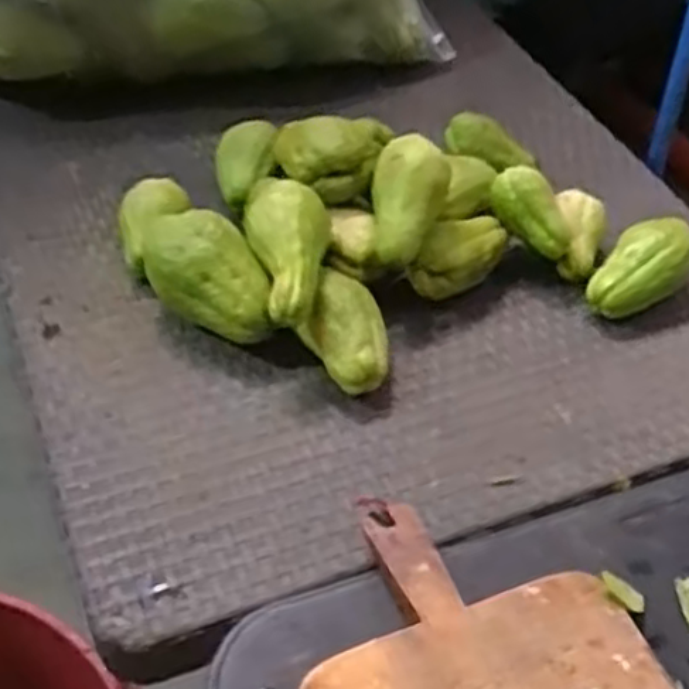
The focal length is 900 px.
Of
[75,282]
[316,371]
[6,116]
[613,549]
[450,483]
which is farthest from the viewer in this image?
[6,116]

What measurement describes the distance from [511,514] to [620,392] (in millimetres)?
179

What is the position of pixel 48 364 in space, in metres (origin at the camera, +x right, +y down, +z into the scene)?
(-0.264, 0.020, 0.826)

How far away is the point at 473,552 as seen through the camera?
68.2 centimetres

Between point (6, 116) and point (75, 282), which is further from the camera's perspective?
point (6, 116)

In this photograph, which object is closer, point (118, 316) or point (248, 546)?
point (248, 546)

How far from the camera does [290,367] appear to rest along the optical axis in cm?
83.8

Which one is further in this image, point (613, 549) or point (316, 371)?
point (316, 371)

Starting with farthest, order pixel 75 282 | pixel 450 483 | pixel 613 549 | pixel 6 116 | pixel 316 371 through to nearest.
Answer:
pixel 6 116 > pixel 75 282 > pixel 316 371 > pixel 450 483 > pixel 613 549

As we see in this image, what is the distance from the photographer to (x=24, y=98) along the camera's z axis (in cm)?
112.3

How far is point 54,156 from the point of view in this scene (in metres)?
1.098

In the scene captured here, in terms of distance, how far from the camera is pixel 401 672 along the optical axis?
22.49 inches

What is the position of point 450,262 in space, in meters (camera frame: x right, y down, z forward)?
(0.102, -0.076, 0.866)

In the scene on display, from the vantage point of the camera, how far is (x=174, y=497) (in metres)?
0.729

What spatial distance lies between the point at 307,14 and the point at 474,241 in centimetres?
44.4

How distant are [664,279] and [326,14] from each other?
55.6 centimetres

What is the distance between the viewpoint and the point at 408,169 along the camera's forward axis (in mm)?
860

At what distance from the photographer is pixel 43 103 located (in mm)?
1160

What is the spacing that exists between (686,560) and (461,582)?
0.175 m

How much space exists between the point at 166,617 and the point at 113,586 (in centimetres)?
4.7

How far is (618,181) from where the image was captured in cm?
109.0

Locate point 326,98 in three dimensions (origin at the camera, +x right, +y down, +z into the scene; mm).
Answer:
(-22, -314, 1206)

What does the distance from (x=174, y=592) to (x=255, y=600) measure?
0.203ft
